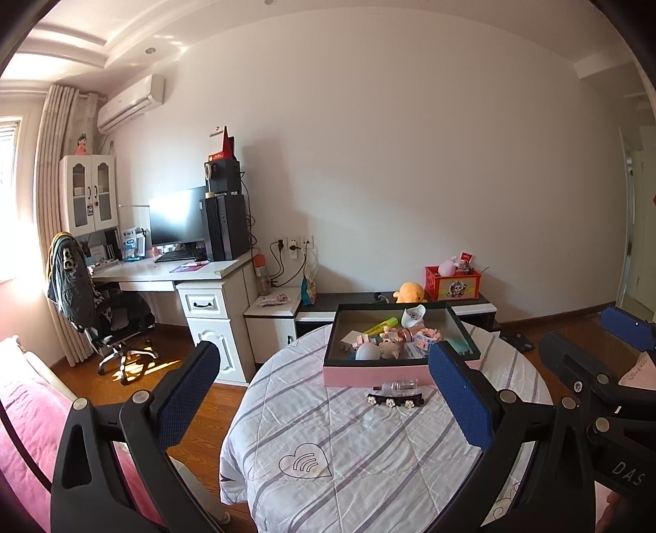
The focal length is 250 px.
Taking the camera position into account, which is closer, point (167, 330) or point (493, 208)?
point (493, 208)

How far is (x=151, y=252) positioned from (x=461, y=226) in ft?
7.726

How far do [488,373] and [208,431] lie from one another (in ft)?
4.122

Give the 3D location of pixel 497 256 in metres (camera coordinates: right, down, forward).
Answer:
(1.261, -0.095, 1.490)

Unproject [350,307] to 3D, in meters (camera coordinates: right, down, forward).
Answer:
(0.071, 0.093, 0.618)

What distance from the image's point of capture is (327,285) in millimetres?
1677

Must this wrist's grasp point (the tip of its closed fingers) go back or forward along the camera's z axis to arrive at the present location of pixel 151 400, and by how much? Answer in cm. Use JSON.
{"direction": "back", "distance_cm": 6.9}

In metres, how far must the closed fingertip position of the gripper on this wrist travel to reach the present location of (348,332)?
0.454

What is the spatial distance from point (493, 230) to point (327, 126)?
1321mm

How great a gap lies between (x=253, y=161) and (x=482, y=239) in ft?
5.375

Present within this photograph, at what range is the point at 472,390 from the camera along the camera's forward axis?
0.069 metres

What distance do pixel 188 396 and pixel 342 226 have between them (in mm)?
1537

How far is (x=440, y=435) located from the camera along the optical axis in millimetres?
272

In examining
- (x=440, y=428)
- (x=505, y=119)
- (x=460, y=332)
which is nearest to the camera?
(x=440, y=428)

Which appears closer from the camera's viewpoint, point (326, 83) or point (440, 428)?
point (440, 428)

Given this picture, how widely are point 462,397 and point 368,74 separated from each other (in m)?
1.828

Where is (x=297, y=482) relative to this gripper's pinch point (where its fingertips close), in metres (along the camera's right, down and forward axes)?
(-0.030, 0.226, 0.096)

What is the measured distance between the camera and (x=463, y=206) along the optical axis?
1.442 m

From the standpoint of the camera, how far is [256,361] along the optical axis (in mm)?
1480

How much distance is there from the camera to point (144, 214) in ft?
5.653

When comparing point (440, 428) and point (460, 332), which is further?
point (460, 332)

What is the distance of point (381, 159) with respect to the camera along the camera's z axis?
1.436 m

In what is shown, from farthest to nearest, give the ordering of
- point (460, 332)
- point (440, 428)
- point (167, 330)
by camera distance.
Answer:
point (167, 330) → point (460, 332) → point (440, 428)

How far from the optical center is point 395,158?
1.425 m

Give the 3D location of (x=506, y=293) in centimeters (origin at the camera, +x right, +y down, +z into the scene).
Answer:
(140.8, 18.4, 154.5)

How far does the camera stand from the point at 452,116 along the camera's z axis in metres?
1.297

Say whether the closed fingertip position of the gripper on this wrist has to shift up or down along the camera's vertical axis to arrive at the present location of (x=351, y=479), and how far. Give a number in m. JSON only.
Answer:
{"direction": "down", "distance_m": 0.221}
